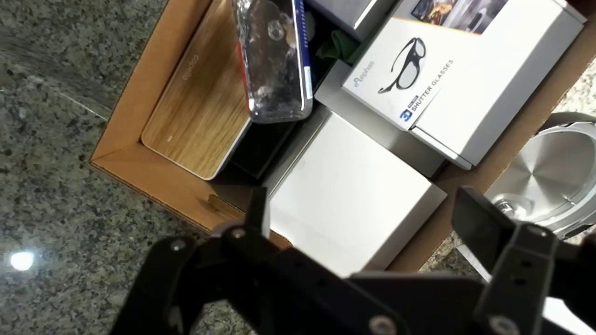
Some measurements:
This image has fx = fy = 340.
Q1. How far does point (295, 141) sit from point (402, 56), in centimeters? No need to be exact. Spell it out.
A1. Sixteen centimetres

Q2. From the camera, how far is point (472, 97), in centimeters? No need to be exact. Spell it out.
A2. Thirty-one centimetres

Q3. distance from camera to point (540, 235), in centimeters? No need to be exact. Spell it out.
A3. Eleven centimetres

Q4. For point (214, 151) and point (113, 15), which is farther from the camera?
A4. Point (113, 15)

